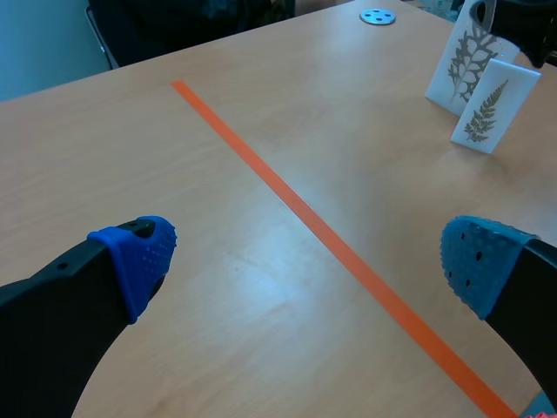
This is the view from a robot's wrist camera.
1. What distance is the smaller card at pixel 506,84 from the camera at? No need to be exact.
40 cm
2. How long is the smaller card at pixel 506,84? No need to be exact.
11 cm
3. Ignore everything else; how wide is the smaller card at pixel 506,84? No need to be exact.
6 cm
